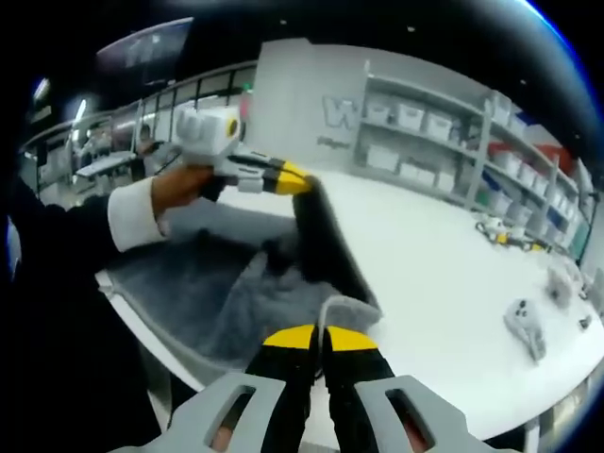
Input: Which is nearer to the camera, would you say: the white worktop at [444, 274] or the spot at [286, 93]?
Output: The white worktop at [444, 274]
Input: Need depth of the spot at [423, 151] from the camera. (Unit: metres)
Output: ~2.3 meters
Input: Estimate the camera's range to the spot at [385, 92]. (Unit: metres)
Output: ~2.0 meters
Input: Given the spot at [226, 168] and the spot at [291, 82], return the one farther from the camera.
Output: The spot at [291, 82]
